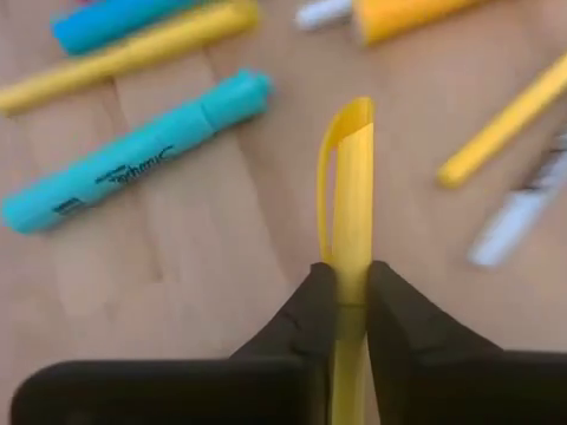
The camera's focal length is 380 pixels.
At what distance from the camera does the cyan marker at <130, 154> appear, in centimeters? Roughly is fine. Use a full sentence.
In camera coordinates, the cyan marker at <130, 154> has a depth of 15 centimeters.
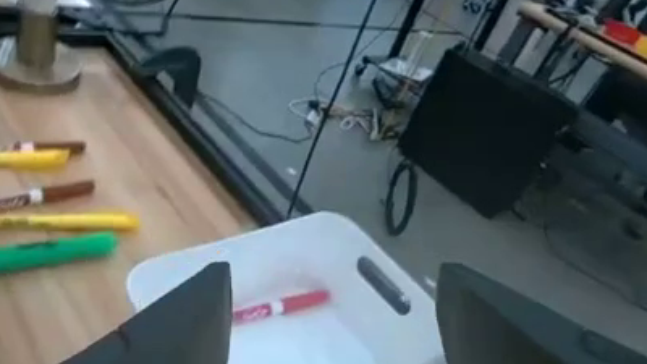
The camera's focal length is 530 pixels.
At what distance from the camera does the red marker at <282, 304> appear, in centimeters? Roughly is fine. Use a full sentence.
In camera coordinates, the red marker at <282, 304> has a depth of 42 centimeters.
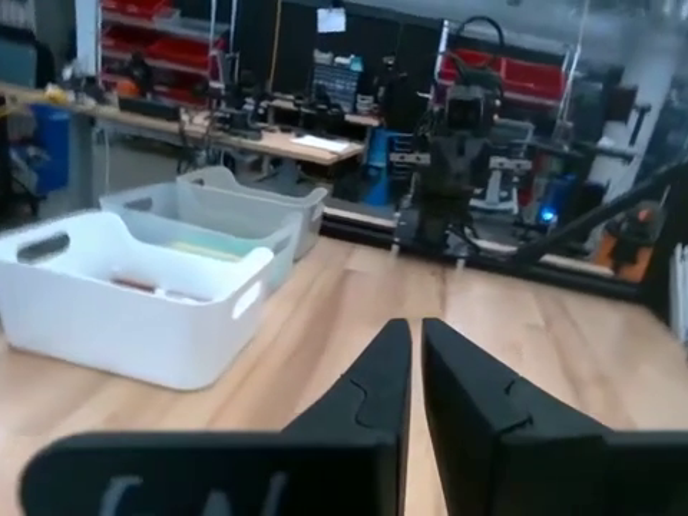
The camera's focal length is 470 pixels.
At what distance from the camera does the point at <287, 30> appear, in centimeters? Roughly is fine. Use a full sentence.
In camera coordinates, the point at <287, 30> has a depth of 412 centimeters.
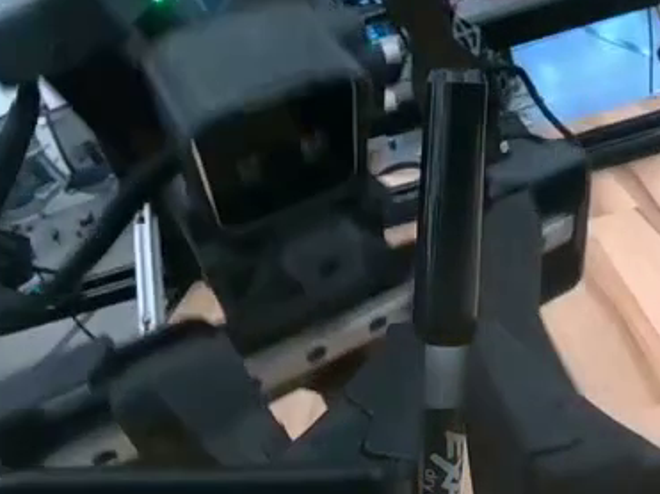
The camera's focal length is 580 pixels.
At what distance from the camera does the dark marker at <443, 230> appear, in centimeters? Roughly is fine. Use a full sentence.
In camera coordinates, the dark marker at <443, 230> has a depth of 9 centimeters.
